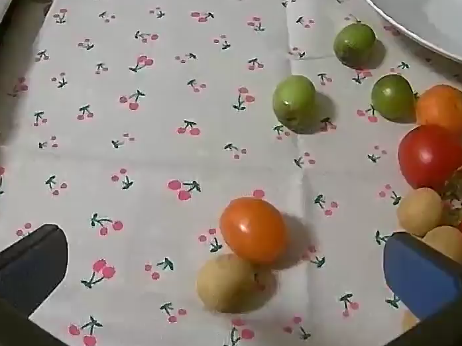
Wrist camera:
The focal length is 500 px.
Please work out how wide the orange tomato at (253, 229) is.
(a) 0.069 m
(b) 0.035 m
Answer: b
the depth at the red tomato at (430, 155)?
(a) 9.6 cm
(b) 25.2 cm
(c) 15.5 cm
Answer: b
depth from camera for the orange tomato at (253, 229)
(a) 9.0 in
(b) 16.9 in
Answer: a
